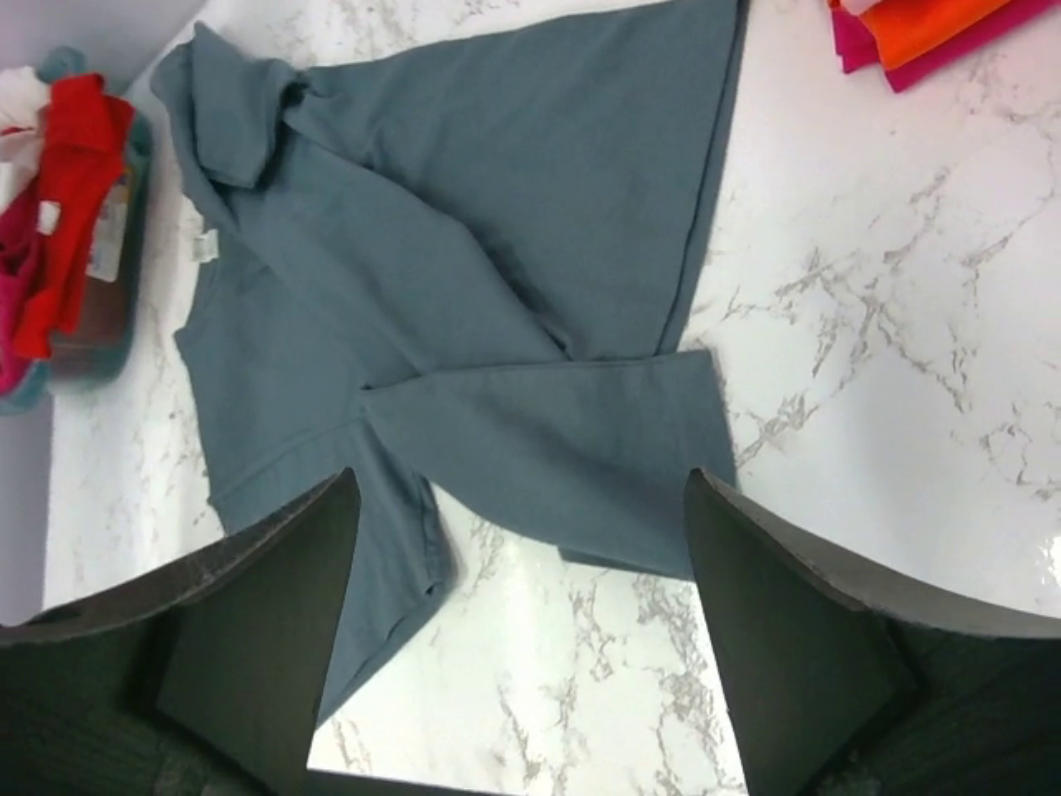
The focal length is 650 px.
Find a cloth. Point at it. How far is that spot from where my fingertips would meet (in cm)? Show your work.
Where the fingertips would meet: at (519, 490), depth ~ 14.9 cm
Cloth: at (87, 131), depth ~ 57.5 cm
Ahead = object depth - fingertip depth = 57.5 - 14.9 = 42.6 cm
Right of the fingertips ~ -39.4 cm
Down from the fingertips ~ -26.1 cm
Total distance = sqrt(ahead**2 + right**2 + down**2) = sqrt(42.6**2 + (-39.4)**2 + (-26.1)**2) = 63.6 cm
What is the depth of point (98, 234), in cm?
60.7
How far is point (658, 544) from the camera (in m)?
0.269
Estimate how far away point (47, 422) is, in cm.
77.2
